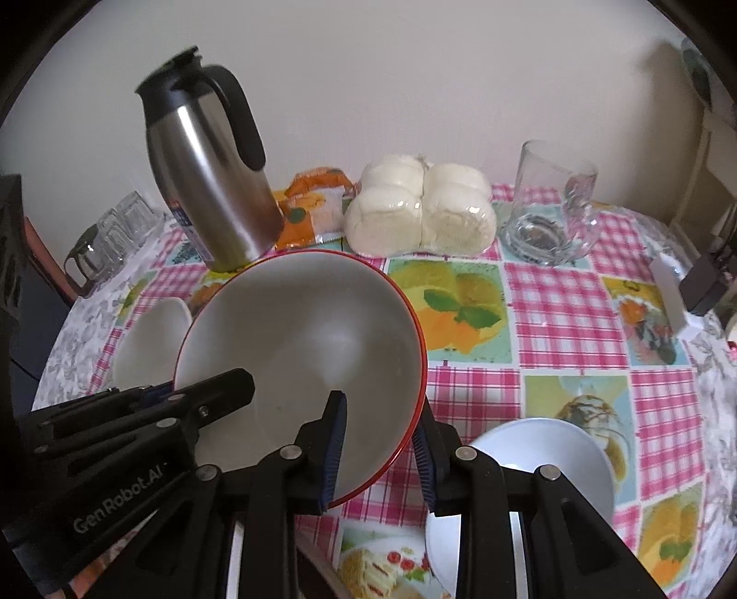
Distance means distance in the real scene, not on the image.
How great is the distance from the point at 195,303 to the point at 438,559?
1.146 feet

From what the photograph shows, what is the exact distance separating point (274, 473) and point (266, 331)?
3.98 inches

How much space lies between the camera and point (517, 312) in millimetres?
232

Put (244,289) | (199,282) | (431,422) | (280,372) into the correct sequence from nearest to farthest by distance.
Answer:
1. (431,422)
2. (244,289)
3. (280,372)
4. (199,282)

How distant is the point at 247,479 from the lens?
2.63 inches

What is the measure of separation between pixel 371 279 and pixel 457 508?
9.6cm

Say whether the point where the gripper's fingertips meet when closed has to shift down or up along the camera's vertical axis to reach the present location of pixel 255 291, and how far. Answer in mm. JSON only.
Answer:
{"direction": "up", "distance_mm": 54}

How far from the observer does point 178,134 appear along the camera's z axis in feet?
0.603

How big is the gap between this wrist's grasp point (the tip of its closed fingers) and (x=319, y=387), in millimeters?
42

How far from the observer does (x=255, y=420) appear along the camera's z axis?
14.3 cm

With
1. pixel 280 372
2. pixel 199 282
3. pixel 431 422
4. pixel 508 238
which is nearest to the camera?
pixel 431 422

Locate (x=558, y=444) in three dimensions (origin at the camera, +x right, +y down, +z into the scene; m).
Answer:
(0.111, 0.072, 0.132)

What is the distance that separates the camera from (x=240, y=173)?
0.252 meters

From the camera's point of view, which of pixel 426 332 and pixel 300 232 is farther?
pixel 300 232

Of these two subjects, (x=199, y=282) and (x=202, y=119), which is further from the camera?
(x=199, y=282)

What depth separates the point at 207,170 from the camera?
0.735ft

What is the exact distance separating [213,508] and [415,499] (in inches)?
5.98

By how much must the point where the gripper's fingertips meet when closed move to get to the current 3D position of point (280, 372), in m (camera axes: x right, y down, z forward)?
(-0.056, -0.008, 0.030)

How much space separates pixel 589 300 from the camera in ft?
0.747

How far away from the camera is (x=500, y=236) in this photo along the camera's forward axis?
295 mm

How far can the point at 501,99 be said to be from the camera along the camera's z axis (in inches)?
10.49

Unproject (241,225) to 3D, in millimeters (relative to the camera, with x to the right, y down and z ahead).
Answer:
(-153, -115, 289)

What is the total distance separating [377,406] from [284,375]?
0.198 feet

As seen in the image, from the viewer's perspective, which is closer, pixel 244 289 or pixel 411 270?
pixel 244 289

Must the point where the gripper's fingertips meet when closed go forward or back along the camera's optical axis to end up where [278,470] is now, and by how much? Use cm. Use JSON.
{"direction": "back", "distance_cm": 6.2}

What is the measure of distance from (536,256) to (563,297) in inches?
2.18

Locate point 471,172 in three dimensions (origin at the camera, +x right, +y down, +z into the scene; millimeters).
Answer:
(102, -159, 252)
